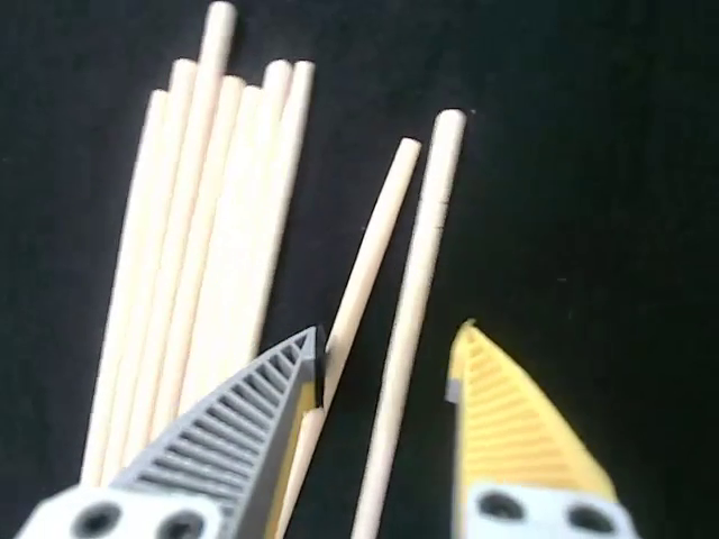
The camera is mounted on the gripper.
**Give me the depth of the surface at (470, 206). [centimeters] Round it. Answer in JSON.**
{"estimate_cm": 13}

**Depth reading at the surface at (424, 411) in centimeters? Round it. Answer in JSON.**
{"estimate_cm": 13}

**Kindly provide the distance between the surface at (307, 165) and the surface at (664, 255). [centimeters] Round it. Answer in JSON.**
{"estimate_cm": 9}

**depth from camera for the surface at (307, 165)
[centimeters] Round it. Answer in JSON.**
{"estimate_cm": 13}

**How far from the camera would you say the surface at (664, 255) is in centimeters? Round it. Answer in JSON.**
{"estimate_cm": 12}

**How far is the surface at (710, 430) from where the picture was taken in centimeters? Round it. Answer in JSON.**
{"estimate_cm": 12}

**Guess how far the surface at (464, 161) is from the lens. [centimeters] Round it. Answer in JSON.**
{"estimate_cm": 13}

